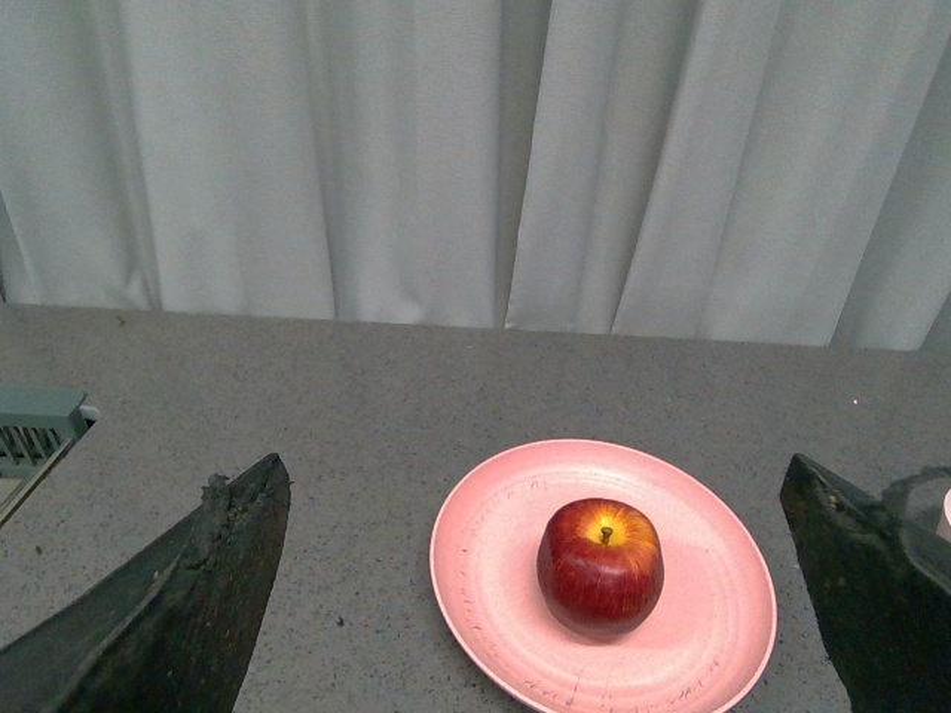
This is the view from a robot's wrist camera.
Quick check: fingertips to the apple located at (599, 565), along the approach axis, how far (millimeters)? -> Approx. 157 millimeters.
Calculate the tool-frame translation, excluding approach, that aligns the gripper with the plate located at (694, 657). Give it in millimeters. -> Right: 127 millimeters / down: 274 millimeters.
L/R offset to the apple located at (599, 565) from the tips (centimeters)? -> Right: 6.1 centimeters.
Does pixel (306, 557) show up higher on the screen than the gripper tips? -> No.
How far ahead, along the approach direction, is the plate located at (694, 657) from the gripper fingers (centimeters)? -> Approx. 14.8 centimeters.
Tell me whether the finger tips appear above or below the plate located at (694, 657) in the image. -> Above.
